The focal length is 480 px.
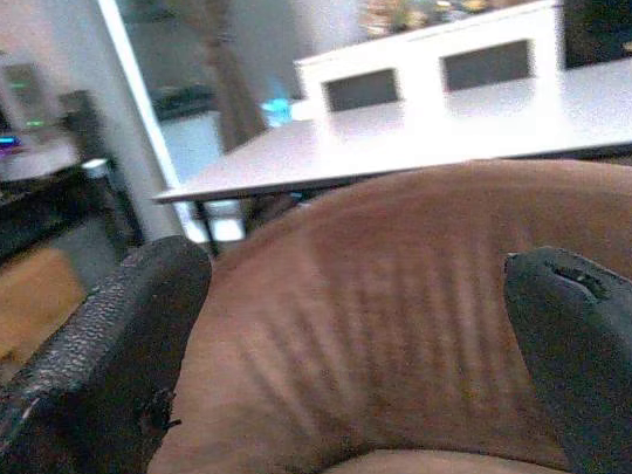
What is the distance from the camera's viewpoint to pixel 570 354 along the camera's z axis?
7.8cm

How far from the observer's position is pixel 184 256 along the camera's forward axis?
87 mm

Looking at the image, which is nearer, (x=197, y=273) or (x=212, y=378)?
(x=197, y=273)

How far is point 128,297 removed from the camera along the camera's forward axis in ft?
0.232

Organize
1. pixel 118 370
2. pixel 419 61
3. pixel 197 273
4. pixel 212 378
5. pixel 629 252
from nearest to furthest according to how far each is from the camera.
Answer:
1. pixel 118 370
2. pixel 197 273
3. pixel 629 252
4. pixel 212 378
5. pixel 419 61

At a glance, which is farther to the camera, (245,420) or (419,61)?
(419,61)

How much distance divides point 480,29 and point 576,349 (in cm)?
126.1

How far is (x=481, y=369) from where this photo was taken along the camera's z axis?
593 mm

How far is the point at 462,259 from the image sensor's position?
0.600 metres

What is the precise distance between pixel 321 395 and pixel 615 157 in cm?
51.3

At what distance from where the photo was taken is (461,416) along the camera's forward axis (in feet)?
2.021

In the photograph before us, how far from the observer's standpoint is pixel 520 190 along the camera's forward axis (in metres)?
0.588

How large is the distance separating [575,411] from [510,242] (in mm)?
537

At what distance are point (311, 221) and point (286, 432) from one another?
0.947 ft

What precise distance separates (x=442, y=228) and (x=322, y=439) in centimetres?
33.2

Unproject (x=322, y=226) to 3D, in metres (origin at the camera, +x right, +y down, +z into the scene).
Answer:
(0.009, -0.015, 0.676)

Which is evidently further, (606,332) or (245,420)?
(245,420)

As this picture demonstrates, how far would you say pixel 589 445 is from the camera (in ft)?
0.241

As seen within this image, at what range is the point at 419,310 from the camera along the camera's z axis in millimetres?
618

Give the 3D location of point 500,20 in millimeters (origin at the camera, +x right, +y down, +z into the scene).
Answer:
(447, -525, 1138)

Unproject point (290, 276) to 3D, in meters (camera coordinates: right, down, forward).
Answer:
(-0.034, 0.055, 0.655)

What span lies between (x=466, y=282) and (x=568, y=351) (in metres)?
0.540

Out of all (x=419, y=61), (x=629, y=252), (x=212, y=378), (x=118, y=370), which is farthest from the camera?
(x=419, y=61)
